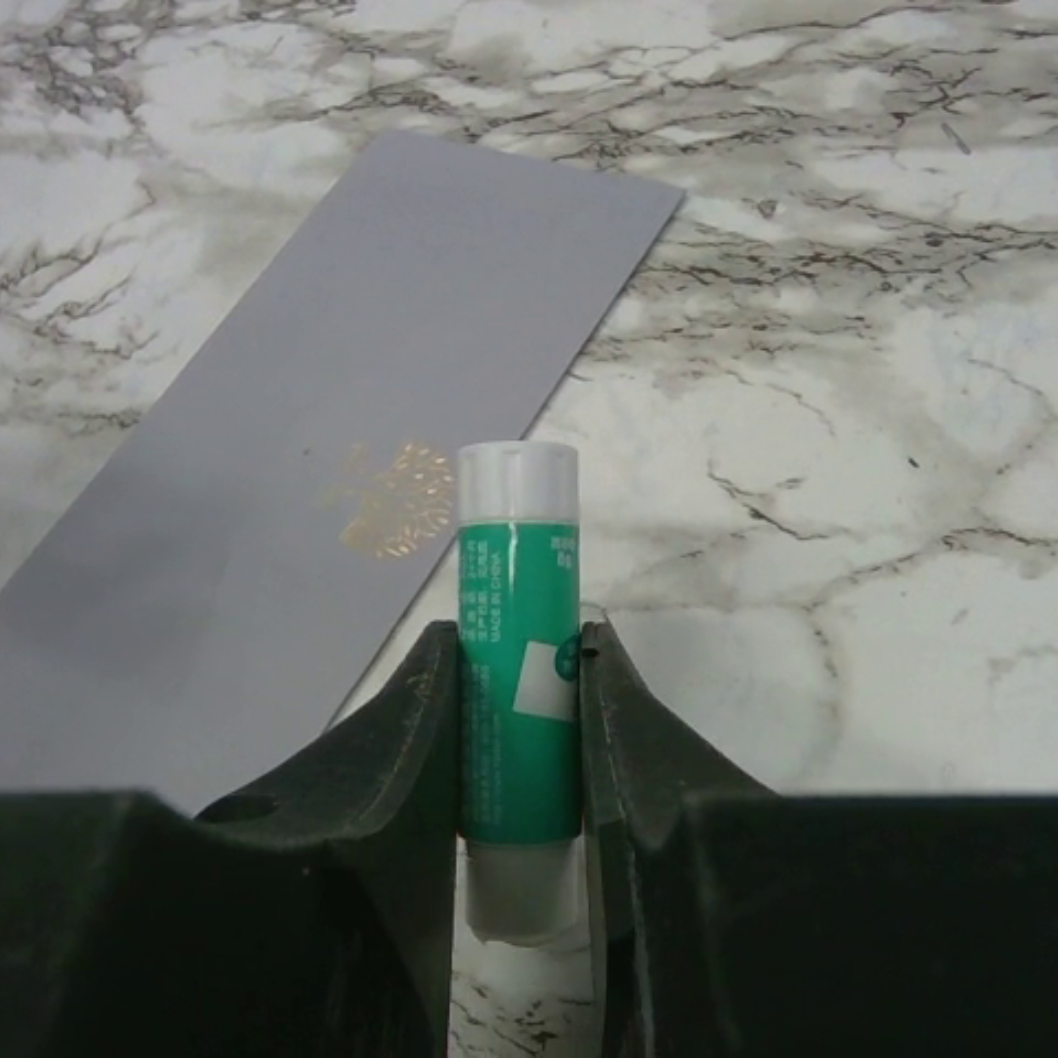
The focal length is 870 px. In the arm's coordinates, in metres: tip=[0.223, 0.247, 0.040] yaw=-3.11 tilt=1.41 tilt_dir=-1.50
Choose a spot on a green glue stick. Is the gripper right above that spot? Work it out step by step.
Green glue stick: at (519, 486)
Where the gripper would land: (526, 648)
Error right in the picture ≈ 0.008 m
Error up in the picture ≈ 0.013 m
Picture right, in the arm's axes = (cos(yaw), sin(yaw)) = (cos(-3.11), sin(-3.11)) = (-1.000, -0.032)
Picture up, in the arm's axes = (-sin(yaw), cos(yaw)) = (0.032, -1.000)
Move = error right × picture right + error up × picture up = 0.008 × (-1.000, -0.032) + 0.013 × (0.032, -1.000) = (-0.008, -0.013) m
New position = tip + move = (0.223, 0.247) + (-0.008, -0.013) = (0.215, 0.234) m
Distance to move = √((-0.008)² + (-0.013)²) = 0.015 m
Lined up (within 0.02 m)? 0.015 < 0.02, so yes
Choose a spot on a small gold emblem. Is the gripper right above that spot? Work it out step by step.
Small gold emblem: at (406, 501)
Where the gripper would land: (526, 648)
Error right in the picture ≈ -0.038 m
Error up in the picture ≈ 0.051 m
Picture right, in the arm's axes = (cos(yaw), sin(yaw)) = (cos(-3.11), sin(-3.11)) = (-1.000, -0.032)
Picture up, in the arm's axes = (-sin(yaw), cos(yaw)) = (0.032, -1.000)
Move = error right × picture right + error up × picture up = -0.038 × (-1.000, -0.032) + 0.051 × (0.032, -1.000) = (0.040, -0.050) m
New position = tip + move = (0.223, 0.247) + (0.040, -0.050) = (0.263, 0.197) m
Distance to move = √(0.040² + (-0.050)²) = 0.064 m
Lined up (within 0.02 m)? 0.064 ≥ 0.02, so no
